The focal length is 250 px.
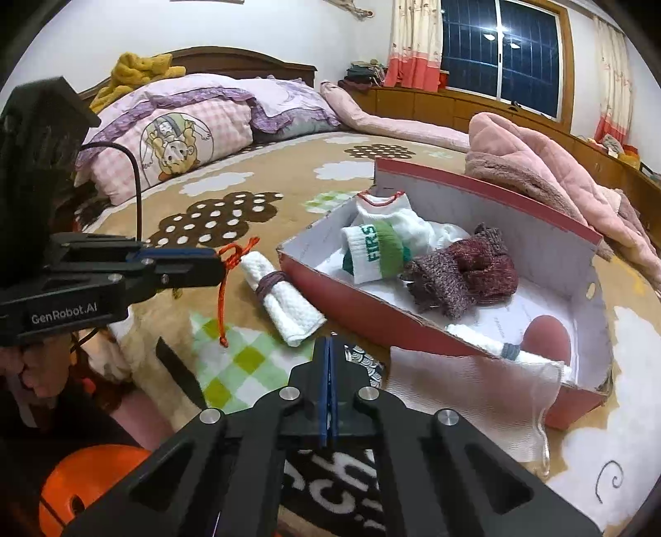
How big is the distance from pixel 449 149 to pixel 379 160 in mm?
842

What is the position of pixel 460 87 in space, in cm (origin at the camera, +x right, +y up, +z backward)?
(137.8, 202.3, -187.3)

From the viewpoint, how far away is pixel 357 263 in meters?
0.219

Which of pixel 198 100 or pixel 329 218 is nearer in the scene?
pixel 329 218

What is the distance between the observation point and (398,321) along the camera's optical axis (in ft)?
0.500

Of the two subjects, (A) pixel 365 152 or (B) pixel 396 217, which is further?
(A) pixel 365 152

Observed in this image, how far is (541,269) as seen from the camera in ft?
0.688

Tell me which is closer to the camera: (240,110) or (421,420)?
(421,420)

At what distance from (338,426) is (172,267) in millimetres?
114

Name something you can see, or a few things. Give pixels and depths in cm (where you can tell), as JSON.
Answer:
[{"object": "orange-red cord", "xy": [221, 303]}, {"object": "green-and-white sock", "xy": [372, 252], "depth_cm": 21.7}, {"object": "rolled white towel", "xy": [289, 310], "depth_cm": 19.1}, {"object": "pink ball", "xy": [545, 335], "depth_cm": 13.7}, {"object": "black patterned cloth", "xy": [365, 360]}, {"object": "red box", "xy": [351, 293], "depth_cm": 17.0}]

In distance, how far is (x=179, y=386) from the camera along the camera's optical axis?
15.8 cm

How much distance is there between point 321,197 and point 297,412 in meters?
0.396

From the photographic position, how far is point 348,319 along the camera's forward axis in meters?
0.192

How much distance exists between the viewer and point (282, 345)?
18.9cm

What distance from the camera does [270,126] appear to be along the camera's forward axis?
87.2 centimetres

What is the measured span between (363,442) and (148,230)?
18.44 inches

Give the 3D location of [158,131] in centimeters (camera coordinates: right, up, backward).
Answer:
(-51.1, 43.3, -53.0)

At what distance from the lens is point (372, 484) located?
0.347 ft
